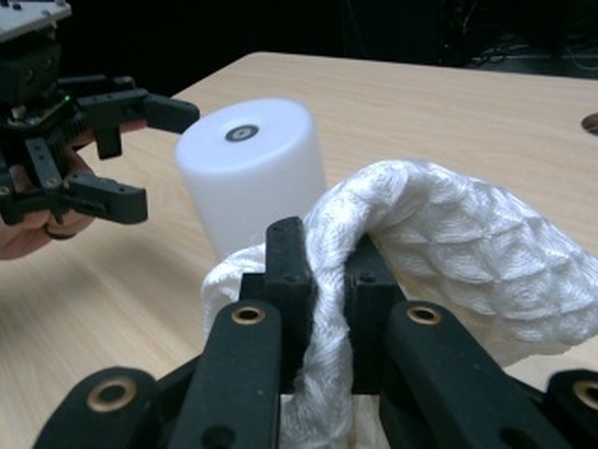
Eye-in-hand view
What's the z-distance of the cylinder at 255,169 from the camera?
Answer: 20.1cm.
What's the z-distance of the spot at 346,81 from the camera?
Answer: 54.7cm.
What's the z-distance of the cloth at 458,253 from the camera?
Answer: 10.6cm.
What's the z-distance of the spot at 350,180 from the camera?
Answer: 9.6cm.
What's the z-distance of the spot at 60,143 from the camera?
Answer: 23.9cm.
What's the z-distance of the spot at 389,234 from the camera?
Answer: 11.0cm.
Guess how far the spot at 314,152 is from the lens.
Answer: 22.6cm.
